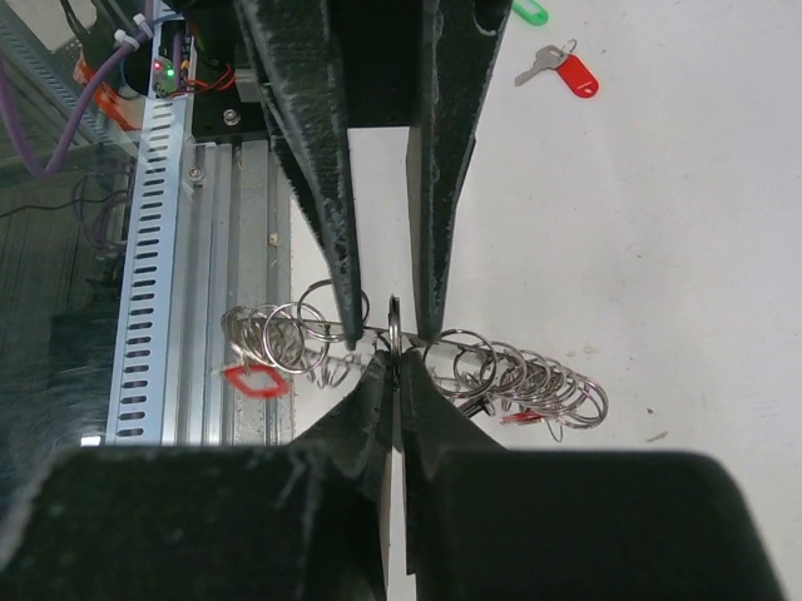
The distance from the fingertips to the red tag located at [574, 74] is 36.1 cm.
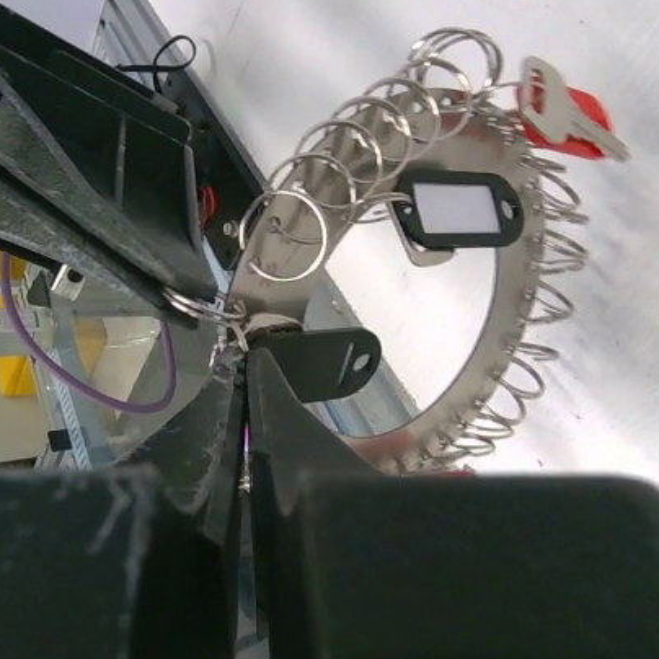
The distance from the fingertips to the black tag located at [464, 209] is 7.1 cm.
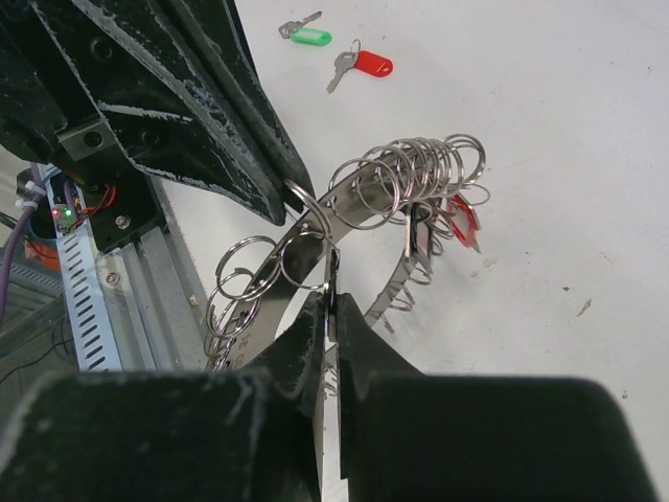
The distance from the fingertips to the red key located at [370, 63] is 33.1 cm.
